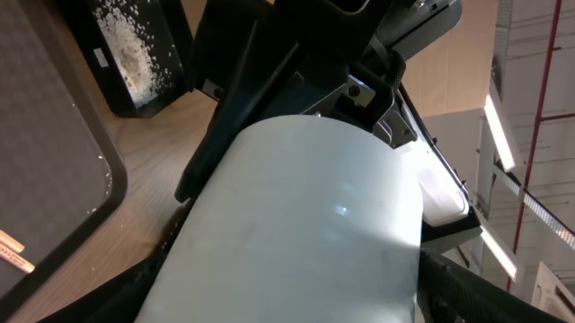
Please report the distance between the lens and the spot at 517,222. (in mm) 3501 mm
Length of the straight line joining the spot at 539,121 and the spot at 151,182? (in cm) 385.7 cm
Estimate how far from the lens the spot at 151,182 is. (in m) 0.477 m
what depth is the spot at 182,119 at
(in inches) 23.9 in
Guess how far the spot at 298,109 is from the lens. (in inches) 4.1 in
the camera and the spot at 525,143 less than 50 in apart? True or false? false
